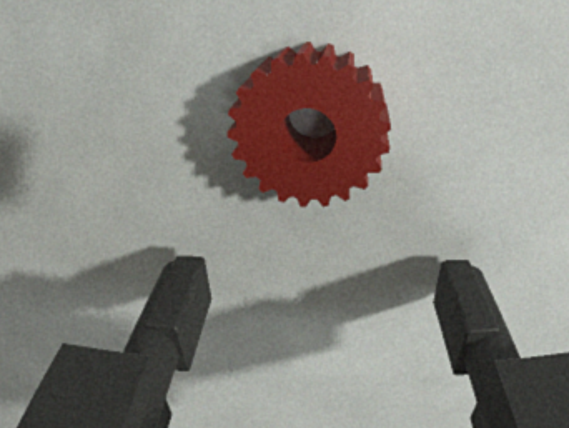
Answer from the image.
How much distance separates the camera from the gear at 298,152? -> From where the picture was taken, the gear at 298,152 is about 0.102 metres away.
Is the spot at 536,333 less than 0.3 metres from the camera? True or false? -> True
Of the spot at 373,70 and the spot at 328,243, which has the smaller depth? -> Between the spot at 373,70 and the spot at 328,243, the one closer to the camera is the spot at 373,70.
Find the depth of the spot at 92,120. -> The range from the camera to the spot at 92,120 is 0.119 metres.
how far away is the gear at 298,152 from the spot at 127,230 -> The spot at 127,230 and the gear at 298,152 are 0.071 metres apart.
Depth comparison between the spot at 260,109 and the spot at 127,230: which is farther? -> Between the spot at 260,109 and the spot at 127,230, the greater distance from the camera belongs to the spot at 127,230.
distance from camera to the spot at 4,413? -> The distance from the camera to the spot at 4,413 is 0.270 metres.
